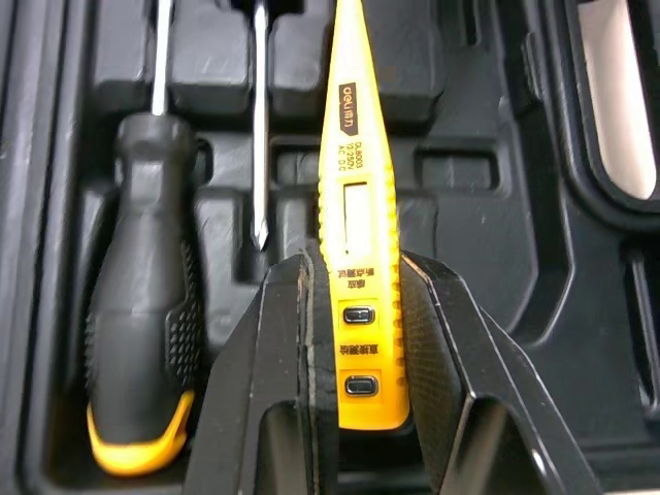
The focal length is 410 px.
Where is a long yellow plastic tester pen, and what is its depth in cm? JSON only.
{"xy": [356, 174], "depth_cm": 10.0}
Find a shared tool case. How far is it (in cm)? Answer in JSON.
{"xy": [502, 196], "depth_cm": 12.6}
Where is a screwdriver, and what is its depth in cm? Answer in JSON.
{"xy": [142, 334], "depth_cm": 9.6}
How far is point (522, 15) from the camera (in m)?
0.132
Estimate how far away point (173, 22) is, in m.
0.117
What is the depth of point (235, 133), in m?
0.120
